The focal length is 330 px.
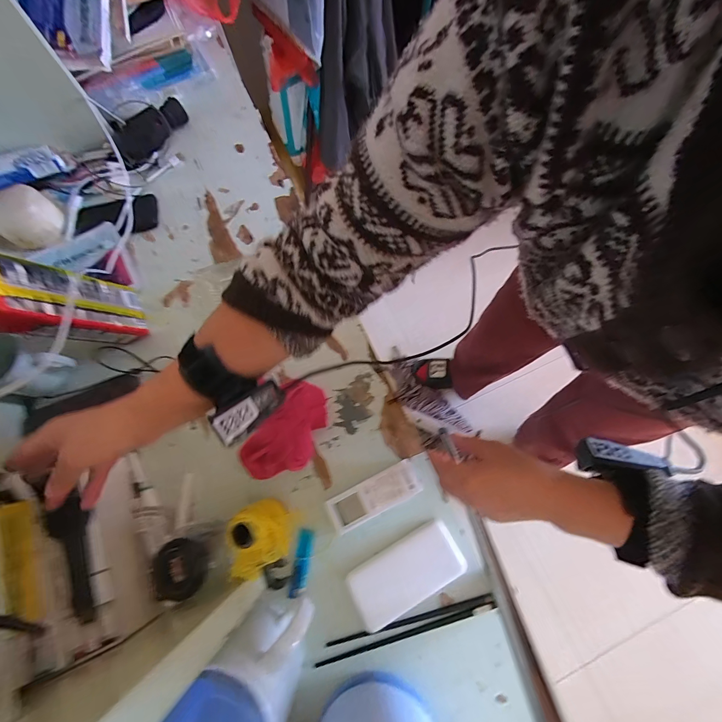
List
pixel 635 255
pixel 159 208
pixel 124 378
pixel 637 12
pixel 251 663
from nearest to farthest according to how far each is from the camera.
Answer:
pixel 637 12 < pixel 635 255 < pixel 251 663 < pixel 124 378 < pixel 159 208

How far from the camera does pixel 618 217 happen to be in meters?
0.177

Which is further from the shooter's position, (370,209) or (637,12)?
(370,209)

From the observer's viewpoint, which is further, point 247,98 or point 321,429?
point 247,98

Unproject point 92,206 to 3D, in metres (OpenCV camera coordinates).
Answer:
(-0.465, -0.268, 0.576)

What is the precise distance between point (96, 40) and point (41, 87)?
115 millimetres

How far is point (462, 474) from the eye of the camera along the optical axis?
1.092ft

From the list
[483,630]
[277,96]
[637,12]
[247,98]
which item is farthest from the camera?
[277,96]

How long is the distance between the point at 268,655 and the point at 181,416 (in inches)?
9.47

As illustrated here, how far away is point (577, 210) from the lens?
204 mm

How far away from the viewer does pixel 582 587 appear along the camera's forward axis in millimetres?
960

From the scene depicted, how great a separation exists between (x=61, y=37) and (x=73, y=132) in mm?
136

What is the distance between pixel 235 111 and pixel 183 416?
0.607m

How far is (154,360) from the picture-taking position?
0.489m

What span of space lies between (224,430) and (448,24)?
315 millimetres

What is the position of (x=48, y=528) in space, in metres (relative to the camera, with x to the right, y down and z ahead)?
(-0.330, 0.177, 0.351)

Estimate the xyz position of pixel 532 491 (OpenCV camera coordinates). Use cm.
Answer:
(16.1, 12.2, 31.1)

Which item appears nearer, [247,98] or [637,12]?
[637,12]

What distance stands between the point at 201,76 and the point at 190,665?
2.867 feet

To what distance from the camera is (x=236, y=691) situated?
27.7 cm

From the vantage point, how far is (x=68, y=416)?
0.979ft

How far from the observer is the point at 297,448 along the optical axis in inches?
17.43

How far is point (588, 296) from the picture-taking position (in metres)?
0.220
